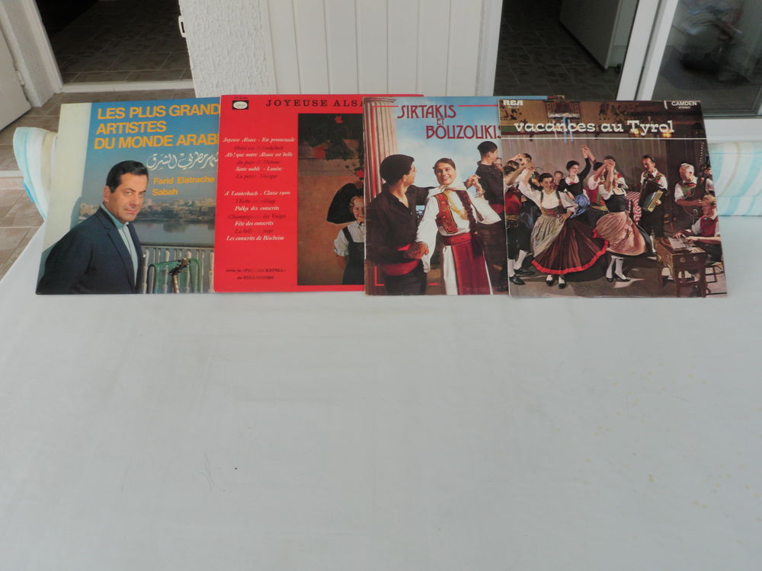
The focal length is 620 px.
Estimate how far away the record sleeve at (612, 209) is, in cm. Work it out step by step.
Edge pixels: (504, 198), (716, 198)
Physical size ≈ 31.5 cm
Size in the image = 716 − 504 = 212 px
Depth = focal length × physical size ÷ size in the image = 620 × 31.5 ÷ 212 = 92.1 cm
